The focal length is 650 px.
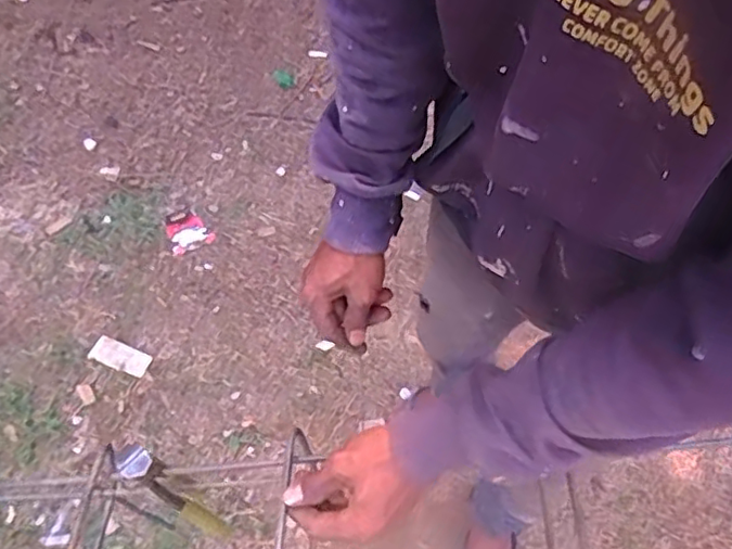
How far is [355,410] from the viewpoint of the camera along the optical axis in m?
1.329

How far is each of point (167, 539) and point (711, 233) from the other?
1137mm

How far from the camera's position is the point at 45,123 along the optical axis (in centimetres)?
171.2

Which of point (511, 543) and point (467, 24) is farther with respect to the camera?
point (511, 543)

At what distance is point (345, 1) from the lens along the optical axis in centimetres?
47.0

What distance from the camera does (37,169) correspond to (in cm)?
163.5

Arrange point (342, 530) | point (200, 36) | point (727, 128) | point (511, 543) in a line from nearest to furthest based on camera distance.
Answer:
point (727, 128) < point (342, 530) < point (511, 543) < point (200, 36)

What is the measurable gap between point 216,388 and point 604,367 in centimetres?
107.9

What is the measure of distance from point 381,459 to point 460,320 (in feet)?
1.064

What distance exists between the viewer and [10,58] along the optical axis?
1836mm

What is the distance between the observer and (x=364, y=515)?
0.480 metres

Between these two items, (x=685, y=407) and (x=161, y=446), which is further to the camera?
(x=161, y=446)

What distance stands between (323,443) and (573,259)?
0.904 m

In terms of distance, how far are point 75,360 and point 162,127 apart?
64.2 cm

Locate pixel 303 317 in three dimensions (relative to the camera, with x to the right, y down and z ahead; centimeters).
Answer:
(-13.1, 9.1, 142.1)

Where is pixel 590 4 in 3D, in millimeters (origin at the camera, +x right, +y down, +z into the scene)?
(94, -113, 264)

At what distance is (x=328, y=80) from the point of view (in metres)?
1.820

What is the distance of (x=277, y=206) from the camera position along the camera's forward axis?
157.6 centimetres

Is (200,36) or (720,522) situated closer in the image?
(720,522)

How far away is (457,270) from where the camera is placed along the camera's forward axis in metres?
0.748

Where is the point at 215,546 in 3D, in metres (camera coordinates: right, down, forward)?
(-0.263, 0.481, 1.206)

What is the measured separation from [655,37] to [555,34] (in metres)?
0.056

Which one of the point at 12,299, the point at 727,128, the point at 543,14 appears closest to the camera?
the point at 727,128
